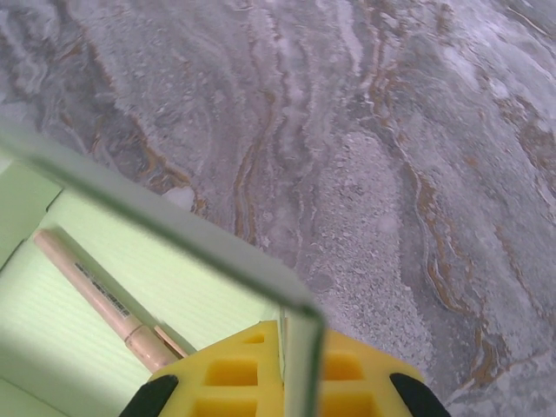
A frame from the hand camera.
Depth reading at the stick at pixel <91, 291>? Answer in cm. Somewhere near 17.9 centimeters.
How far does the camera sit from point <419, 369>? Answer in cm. About 18.6 centimeters.
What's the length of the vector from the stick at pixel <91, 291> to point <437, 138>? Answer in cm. 23.1 centimeters or so.
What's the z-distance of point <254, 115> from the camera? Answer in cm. Maybe 22.5 centimeters.
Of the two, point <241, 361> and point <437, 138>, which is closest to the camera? Point <241, 361>.
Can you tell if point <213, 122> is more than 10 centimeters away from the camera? yes
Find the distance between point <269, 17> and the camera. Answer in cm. 24.9 centimeters from the camera.
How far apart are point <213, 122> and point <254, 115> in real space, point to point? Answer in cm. 2.8 centimeters or so.
